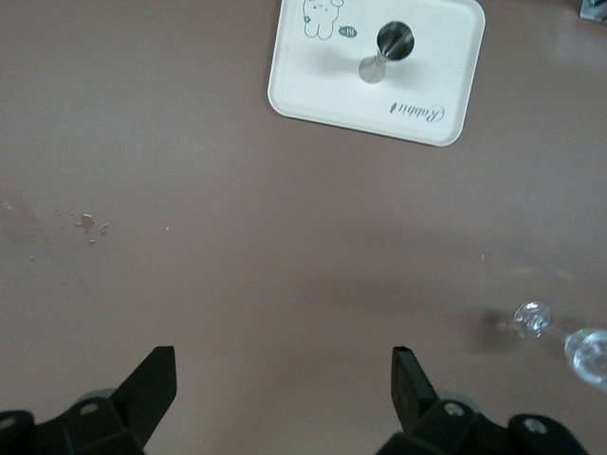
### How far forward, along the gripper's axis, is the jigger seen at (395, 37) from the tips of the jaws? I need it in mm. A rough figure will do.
306

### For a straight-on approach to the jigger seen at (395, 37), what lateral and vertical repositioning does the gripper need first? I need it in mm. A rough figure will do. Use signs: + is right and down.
[118, -273]

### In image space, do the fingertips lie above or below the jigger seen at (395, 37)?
below

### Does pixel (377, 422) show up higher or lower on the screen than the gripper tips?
lower

